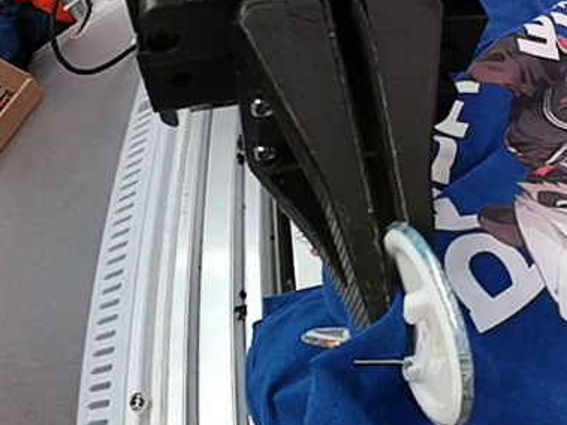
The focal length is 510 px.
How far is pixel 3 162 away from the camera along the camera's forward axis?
52.8 cm

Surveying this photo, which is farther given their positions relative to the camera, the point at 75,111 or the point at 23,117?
the point at 23,117

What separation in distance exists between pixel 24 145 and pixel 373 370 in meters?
0.535

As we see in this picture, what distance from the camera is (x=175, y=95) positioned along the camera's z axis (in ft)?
0.474

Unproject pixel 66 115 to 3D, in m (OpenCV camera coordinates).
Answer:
(-0.233, -0.099, 0.506)

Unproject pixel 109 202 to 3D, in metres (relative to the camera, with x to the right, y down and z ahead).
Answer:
(-0.131, -0.006, 0.370)

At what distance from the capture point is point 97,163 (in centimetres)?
41.2

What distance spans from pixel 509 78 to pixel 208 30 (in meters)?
0.169

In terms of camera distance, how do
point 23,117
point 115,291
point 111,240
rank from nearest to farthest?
point 115,291 < point 111,240 < point 23,117

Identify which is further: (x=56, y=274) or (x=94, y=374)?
(x=56, y=274)

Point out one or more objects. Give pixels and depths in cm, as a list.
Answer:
- round white pin-back brooch (434, 331): 8.7 cm

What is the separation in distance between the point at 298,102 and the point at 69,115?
0.468 metres

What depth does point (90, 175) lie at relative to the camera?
1.334 ft

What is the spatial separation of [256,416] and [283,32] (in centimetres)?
15.0

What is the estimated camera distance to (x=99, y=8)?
68.3 cm

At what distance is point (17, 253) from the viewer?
39.9 centimetres

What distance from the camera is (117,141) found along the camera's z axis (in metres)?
0.418

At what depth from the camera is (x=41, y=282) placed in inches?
14.07
